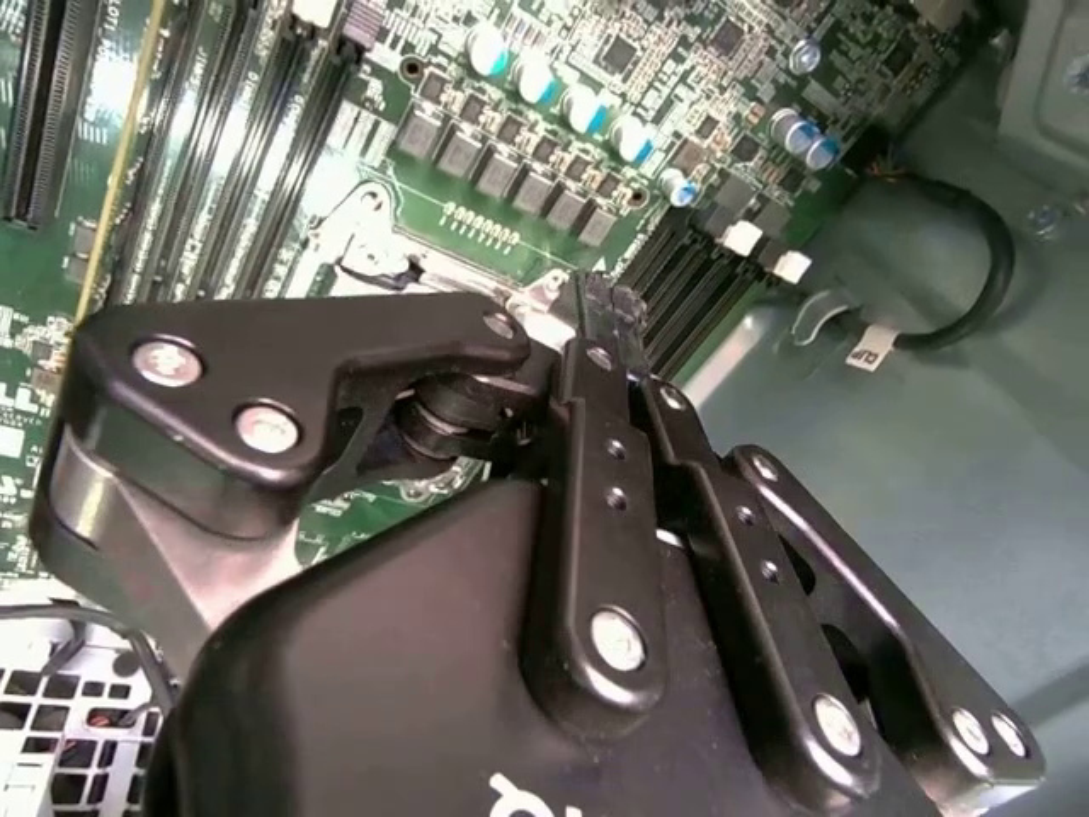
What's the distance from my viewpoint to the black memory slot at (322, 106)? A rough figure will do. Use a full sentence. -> Seen from the camera, the black memory slot at (322, 106) lies at a depth of 6 inches.
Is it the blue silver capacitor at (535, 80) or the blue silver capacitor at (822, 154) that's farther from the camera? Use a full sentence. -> Comparing the blue silver capacitor at (535, 80) with the blue silver capacitor at (822, 154), the object at greater depth is the blue silver capacitor at (822, 154).
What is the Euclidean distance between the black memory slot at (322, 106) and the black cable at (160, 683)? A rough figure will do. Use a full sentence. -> Going straight from the black memory slot at (322, 106) to the black cable at (160, 683) covers 8 inches.
